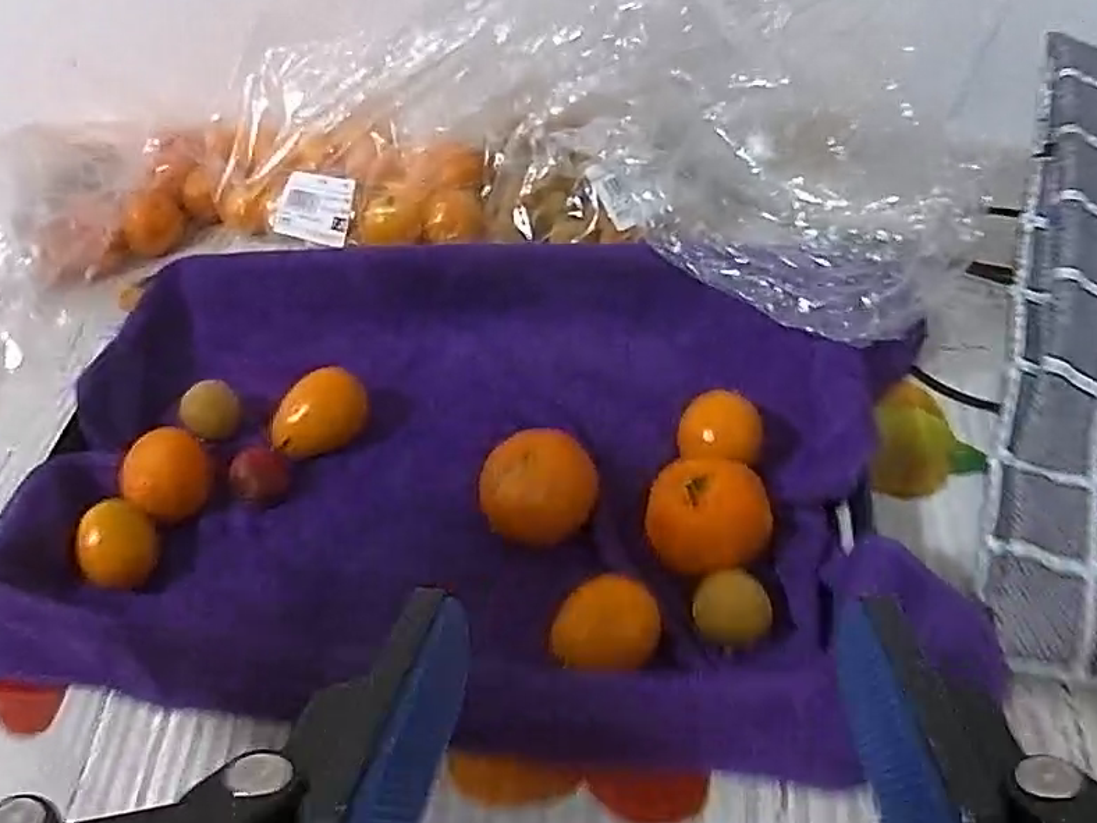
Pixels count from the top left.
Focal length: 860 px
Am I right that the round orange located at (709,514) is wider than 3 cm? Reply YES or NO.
YES
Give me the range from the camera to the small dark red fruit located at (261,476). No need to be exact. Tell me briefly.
Roughly 31 cm.
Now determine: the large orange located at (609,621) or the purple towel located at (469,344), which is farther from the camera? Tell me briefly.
It's the purple towel.
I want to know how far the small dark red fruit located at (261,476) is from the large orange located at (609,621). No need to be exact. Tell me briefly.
About 15 cm.
